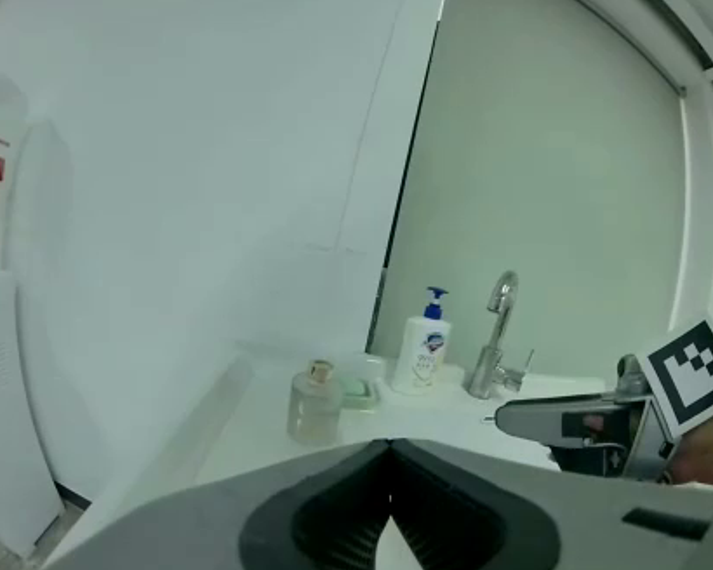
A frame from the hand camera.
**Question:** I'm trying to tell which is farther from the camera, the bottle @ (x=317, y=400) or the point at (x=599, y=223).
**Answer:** the point at (x=599, y=223)

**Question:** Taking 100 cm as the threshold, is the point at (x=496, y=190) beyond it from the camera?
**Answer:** no

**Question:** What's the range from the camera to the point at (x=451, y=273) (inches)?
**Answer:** ~27 in

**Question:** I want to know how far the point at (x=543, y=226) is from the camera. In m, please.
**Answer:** ~0.69 m

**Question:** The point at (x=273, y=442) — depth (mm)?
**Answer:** ~286 mm

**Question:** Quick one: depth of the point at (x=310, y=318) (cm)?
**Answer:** ~51 cm

